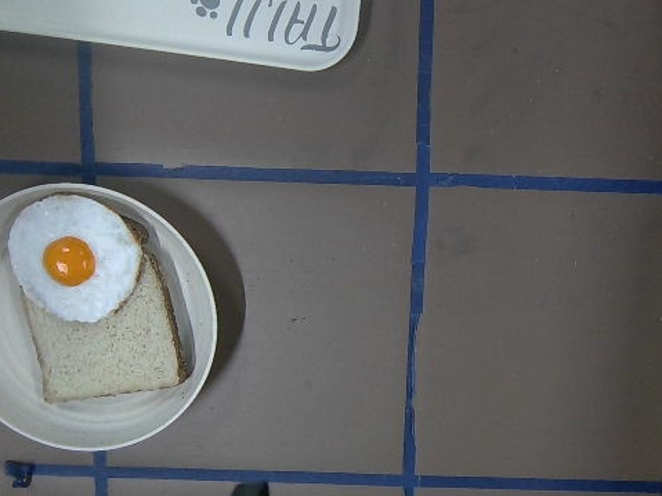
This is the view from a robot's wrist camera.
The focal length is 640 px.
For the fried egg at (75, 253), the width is 9.3 centimetres.
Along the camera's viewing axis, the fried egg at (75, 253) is 45.0 centimetres out.
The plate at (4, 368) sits 48.6 centimetres from the camera.
